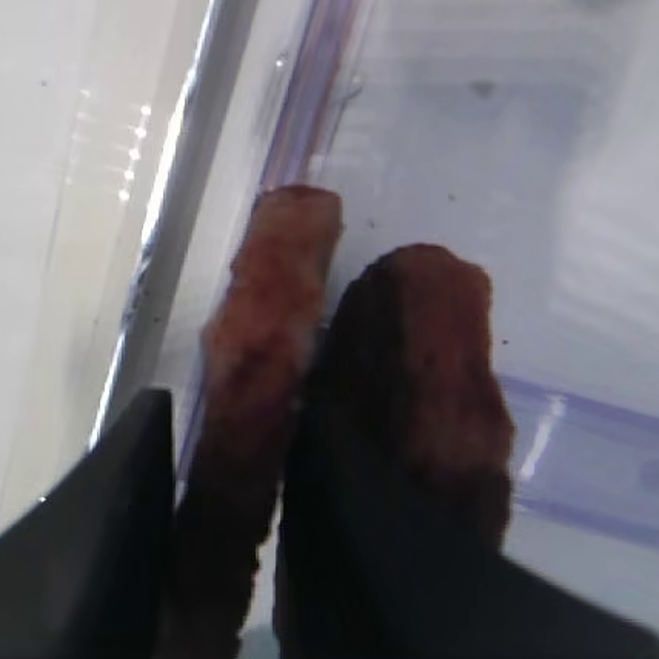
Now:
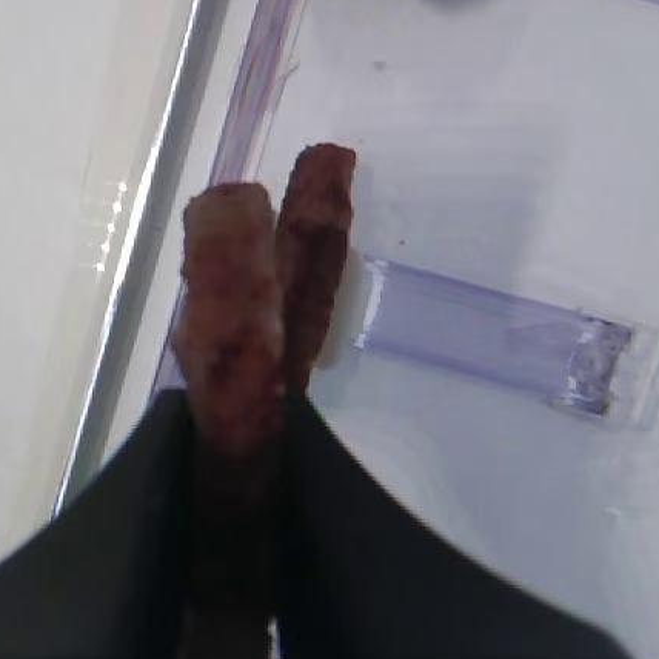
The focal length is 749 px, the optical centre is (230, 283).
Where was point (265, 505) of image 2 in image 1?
on the gripper
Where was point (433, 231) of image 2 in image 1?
[554, 328]
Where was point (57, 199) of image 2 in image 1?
[9, 281]
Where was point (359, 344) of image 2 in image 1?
hidden
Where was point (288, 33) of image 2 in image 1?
[352, 36]
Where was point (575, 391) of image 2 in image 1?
out of view
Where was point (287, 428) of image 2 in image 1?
on the gripper
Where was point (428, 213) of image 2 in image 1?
[549, 302]
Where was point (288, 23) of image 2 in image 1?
[352, 22]
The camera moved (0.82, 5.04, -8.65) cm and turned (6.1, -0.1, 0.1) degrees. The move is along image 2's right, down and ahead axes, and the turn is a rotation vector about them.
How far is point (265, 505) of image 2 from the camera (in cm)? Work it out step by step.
Match in image 1: it moves with the camera, so can't triangulate
Estimated depth: about 10.3 cm
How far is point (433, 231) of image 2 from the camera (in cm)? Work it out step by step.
Match in image 1: (554, 328)
Lens distortion: small
Without the rotation = (554, 328) rotated by (-6.1, 0.1, -0.1) degrees = (560, 408)
Disparity in y = 408 - 231 = 177 px
Pixels from centre = 408 - 283 = 125 px
Depth = (focal length * move down - pixels from centre * move ahead) / disparity = (749 * 5.04 - 125 * (-8.65)) / 177 = (3774.96 - (-1081.25)) / 177 = 4856.21 / 177 = 27.4 cm
